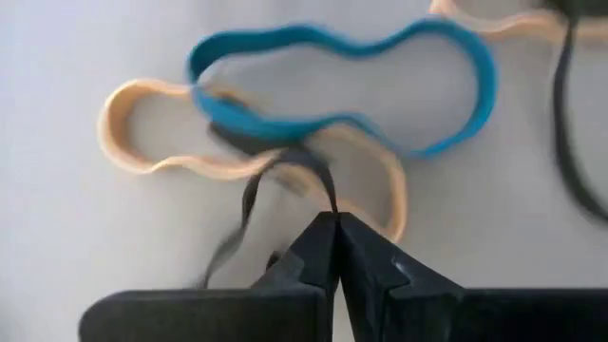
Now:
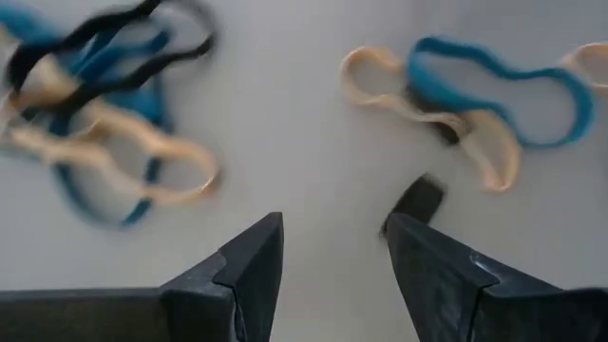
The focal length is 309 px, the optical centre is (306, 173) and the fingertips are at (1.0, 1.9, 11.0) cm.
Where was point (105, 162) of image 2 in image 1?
out of view
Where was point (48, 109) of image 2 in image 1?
out of view
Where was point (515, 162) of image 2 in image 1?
[403, 192]
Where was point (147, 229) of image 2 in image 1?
out of view
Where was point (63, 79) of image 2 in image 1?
out of view
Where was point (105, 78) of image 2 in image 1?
out of view
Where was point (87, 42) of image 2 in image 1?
out of view
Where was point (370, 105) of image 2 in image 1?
[159, 170]
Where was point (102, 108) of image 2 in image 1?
out of view
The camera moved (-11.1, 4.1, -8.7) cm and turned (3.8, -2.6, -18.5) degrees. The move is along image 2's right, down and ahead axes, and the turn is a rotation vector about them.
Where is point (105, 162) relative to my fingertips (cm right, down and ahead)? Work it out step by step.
In image 1: out of view, so can't triangulate
Depth by eye ≈ 22.3 cm
Right of the camera ≈ -14.7 cm
Down from the camera ≈ -0.8 cm
Offset = (right, down, depth) − fingertips = (-14.7, -0.8, 22.3) − (1.0, 1.9, 11.0) = (-15.7, -2.7, 11.3) cm
Between the fingers? no
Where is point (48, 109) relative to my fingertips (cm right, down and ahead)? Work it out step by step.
In image 1: out of view, so can't triangulate
Depth by eye ≈ 22.2 cm
Right of the camera ≈ -18.8 cm
Down from the camera ≈ -4.7 cm
Offset = (right, down, depth) − fingertips = (-18.8, -4.7, 22.2) − (1.0, 1.9, 11.0) = (-19.8, -6.6, 11.2) cm
Between the fingers? no
